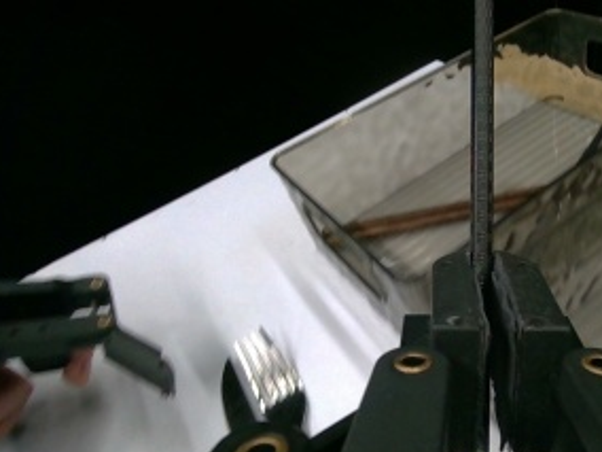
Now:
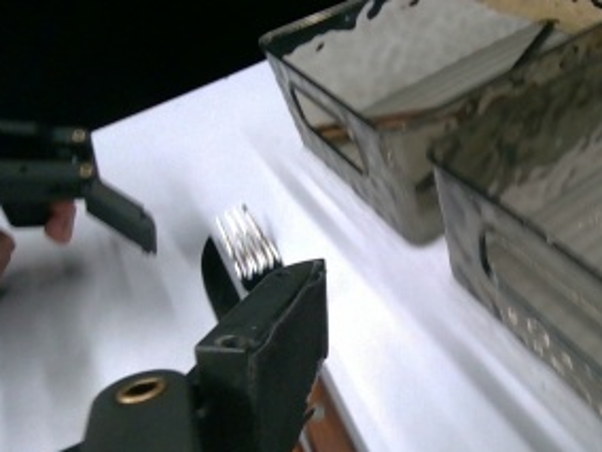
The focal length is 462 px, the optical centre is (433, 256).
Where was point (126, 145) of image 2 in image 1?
[139, 249]
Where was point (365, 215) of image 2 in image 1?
[384, 330]
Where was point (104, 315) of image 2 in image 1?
out of view
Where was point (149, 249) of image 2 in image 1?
[169, 391]
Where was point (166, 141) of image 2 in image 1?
[179, 243]
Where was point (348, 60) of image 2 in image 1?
[358, 162]
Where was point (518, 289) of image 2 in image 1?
hidden
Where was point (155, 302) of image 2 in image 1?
[176, 438]
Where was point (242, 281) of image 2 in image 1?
[264, 412]
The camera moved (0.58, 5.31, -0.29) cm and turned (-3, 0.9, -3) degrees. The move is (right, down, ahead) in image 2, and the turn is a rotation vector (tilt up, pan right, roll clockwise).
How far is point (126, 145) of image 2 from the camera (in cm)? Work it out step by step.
Same point in image 1: (139, 249)
Lens distortion: small
Without the rotation = (139, 249) rotated by (3, -0.9, 3) degrees = (129, 209)
Disparity in y = 209 - 145 = 64 px
Pixels from centre = 209 - 256 = -47 px
Depth = (focal length × move down - pixels from centre × move ahead) / disparity = (462 × 5.31 - (-47) × (-0.29)) / 64 = (2453.22 - 13.63) / 64 = 2439.59 / 64 = 38.1 cm
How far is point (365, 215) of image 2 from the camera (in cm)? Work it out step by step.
Same point in image 1: (384, 330)
Lens distortion: small
Without the rotation = (384, 330) rotated by (3, -0.9, 3) degrees = (374, 303)
Disparity in y = 303 - 215 = 88 px
Pixels from centre = 303 - 256 = 47 px
Depth = (focal length × move down - pixels from centre × move ahead) / disparity = (462 × 5.31 - 47 × (-0.29)) / 88 = (2453.22 - (-13.63)) / 88 = 2466.85 / 88 = 28.0 cm
